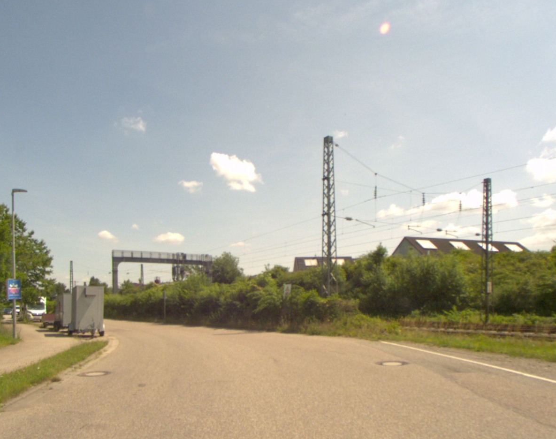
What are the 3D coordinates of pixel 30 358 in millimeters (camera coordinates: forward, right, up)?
(12635, -8215, -4462)

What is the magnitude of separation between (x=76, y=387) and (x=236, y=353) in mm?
6182

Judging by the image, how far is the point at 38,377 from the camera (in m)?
8.21

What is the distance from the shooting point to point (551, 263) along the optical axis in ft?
127

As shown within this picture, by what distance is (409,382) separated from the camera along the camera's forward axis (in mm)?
8480

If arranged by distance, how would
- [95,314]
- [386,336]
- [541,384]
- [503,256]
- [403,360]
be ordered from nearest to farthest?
[541,384] < [403,360] < [386,336] < [95,314] < [503,256]

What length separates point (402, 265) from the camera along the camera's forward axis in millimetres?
44013

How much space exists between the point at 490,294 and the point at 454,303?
10.2 feet

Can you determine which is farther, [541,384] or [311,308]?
[311,308]

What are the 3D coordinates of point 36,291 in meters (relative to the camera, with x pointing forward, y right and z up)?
(34.67, -21.24, -6.04)

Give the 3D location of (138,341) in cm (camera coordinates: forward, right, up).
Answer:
(1915, -677, -574)

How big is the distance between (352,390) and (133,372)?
19.1 ft

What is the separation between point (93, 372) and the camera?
33.5 feet

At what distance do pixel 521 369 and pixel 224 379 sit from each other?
688 centimetres

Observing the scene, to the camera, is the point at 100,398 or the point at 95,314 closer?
the point at 100,398

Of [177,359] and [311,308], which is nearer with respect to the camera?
[177,359]

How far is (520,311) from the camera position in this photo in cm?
3591

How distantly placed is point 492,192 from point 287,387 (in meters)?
31.0

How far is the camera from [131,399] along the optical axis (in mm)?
7099

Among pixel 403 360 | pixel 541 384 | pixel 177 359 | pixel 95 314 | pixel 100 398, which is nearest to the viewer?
pixel 100 398

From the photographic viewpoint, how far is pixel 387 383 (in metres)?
8.33

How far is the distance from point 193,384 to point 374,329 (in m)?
10.9

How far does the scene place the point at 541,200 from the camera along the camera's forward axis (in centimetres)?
2862
